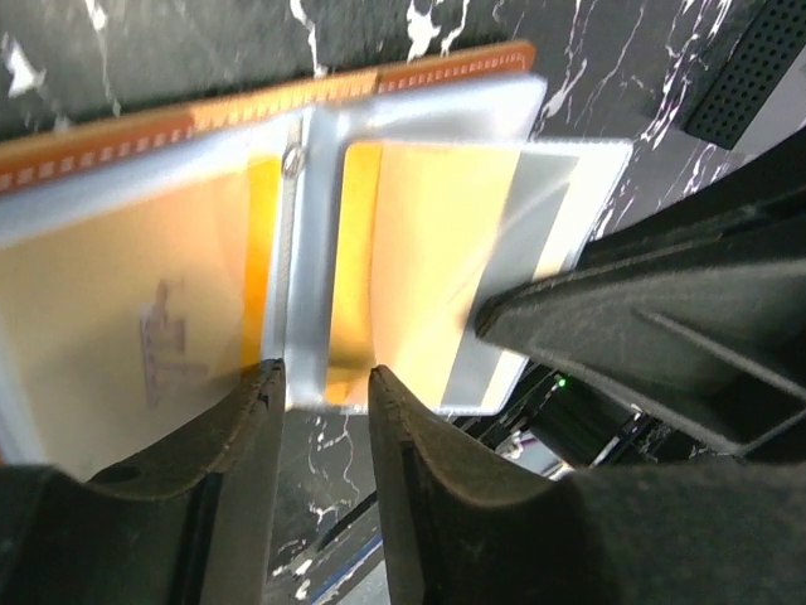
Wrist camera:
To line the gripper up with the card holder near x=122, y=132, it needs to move 1.2 in left.
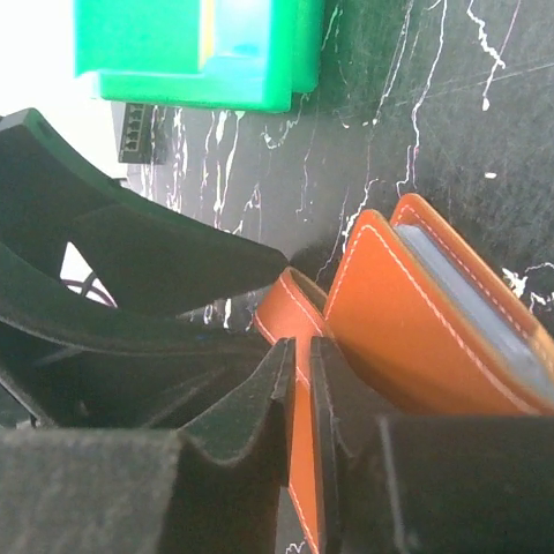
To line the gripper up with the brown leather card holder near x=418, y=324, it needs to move 1.3 in right.
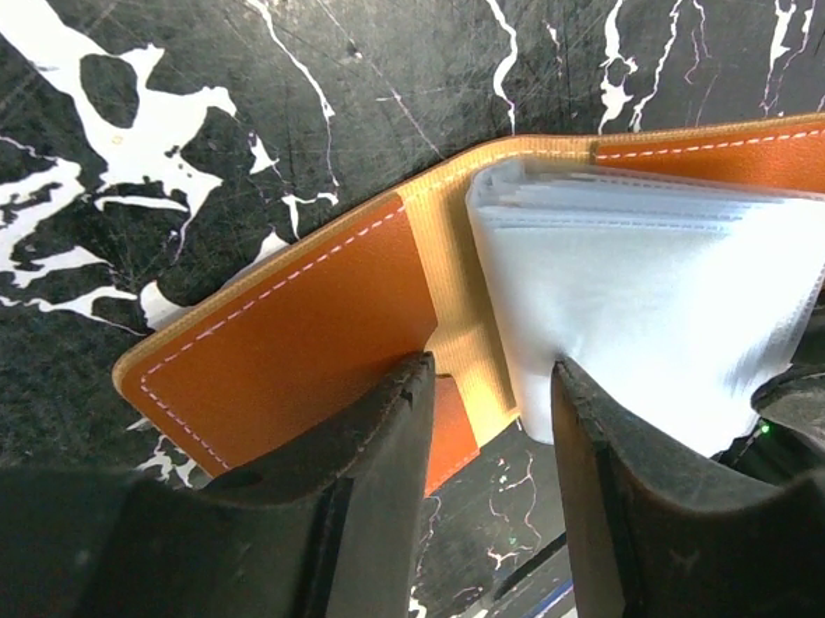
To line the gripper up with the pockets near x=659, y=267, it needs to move 1.4 in right.
